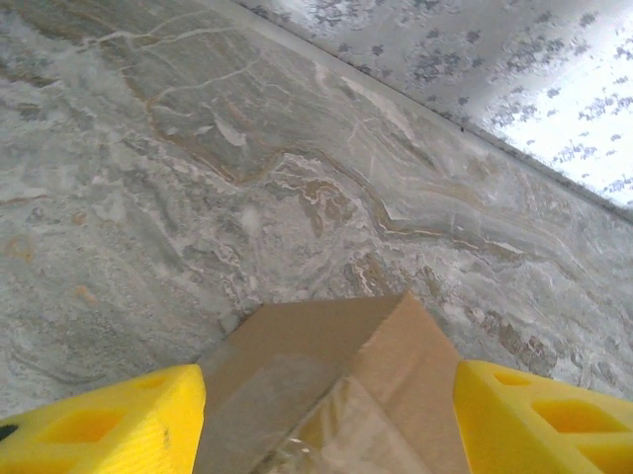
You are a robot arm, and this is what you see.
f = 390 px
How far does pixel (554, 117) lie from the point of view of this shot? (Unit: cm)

42 cm

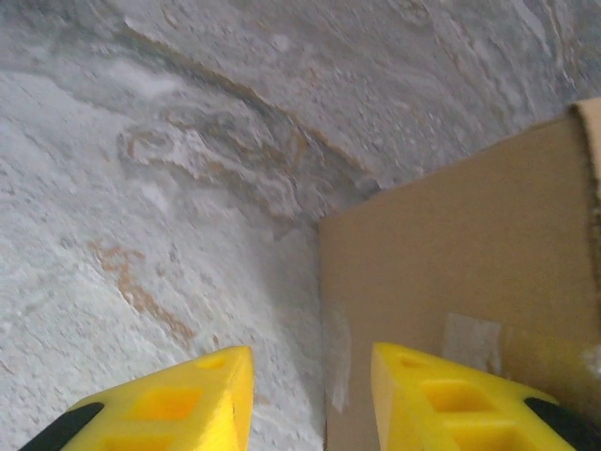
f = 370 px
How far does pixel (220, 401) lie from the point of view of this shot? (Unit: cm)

6 cm

